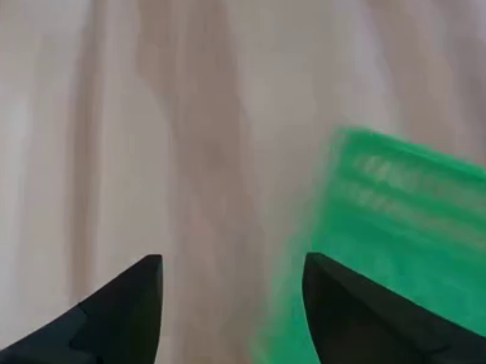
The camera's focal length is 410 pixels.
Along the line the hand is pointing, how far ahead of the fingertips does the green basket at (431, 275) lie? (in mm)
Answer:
about 100 millimetres
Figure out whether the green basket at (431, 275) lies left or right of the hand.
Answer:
right
